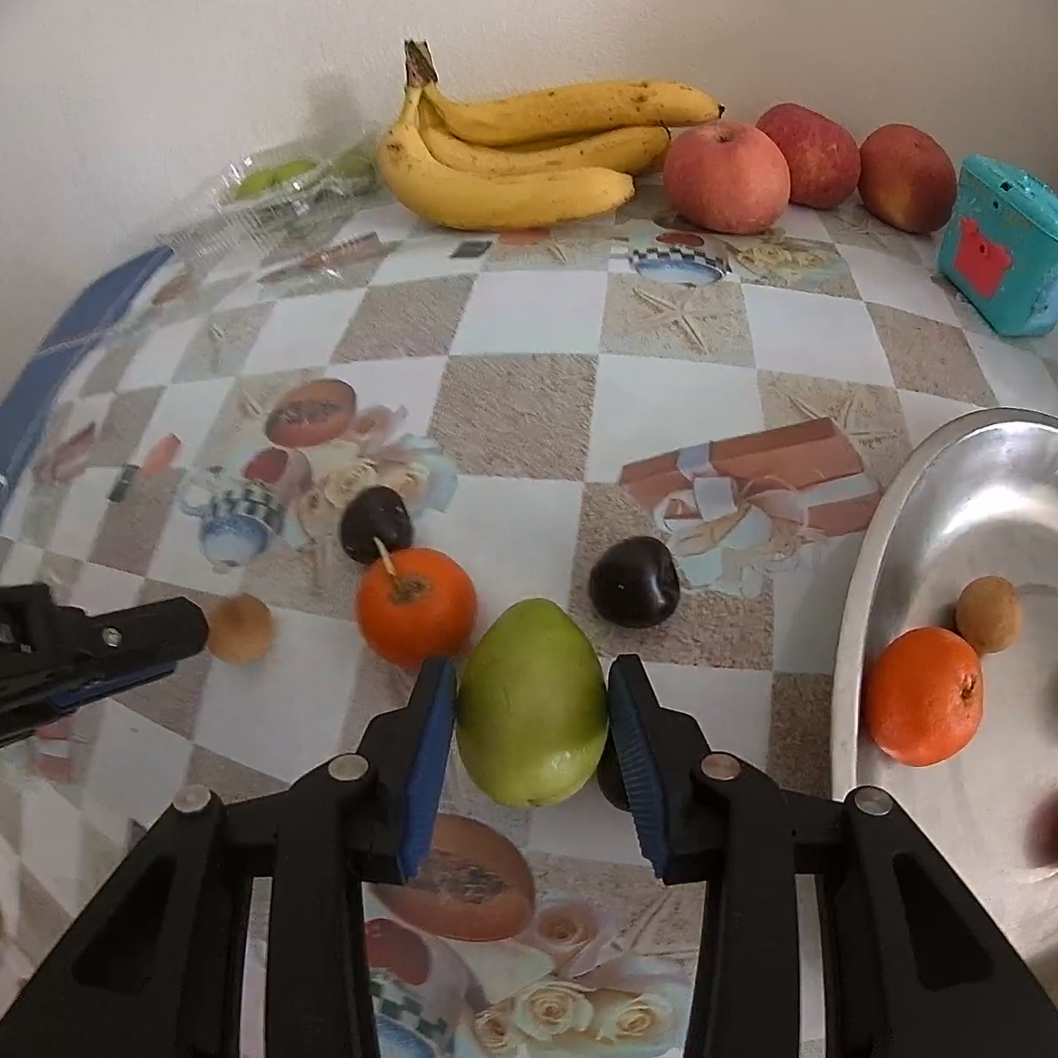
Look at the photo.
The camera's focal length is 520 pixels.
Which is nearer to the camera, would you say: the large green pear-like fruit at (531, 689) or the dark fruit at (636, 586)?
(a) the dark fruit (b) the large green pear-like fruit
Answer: b
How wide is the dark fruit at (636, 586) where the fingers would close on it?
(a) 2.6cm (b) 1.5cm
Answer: a
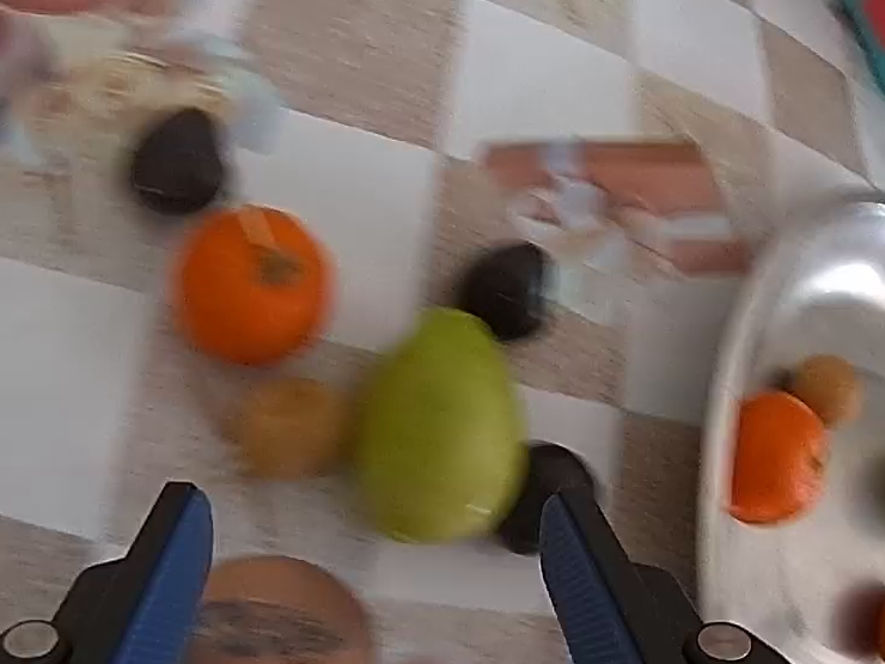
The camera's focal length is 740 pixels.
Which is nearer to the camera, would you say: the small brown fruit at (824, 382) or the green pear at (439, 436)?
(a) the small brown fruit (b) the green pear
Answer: b
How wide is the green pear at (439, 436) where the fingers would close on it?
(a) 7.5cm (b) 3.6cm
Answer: b
